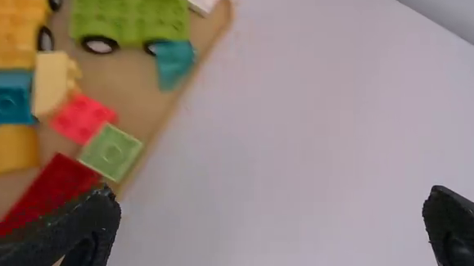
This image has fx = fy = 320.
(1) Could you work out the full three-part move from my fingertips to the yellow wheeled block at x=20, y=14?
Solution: left 192mm, up 16mm, forward 174mm
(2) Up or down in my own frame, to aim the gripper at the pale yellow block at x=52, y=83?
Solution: down
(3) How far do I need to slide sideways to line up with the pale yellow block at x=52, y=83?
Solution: left 155mm
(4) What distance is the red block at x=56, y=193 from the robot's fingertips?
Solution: about 188mm
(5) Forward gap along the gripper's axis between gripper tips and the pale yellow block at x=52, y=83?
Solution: about 135mm
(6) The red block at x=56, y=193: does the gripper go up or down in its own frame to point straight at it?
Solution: down
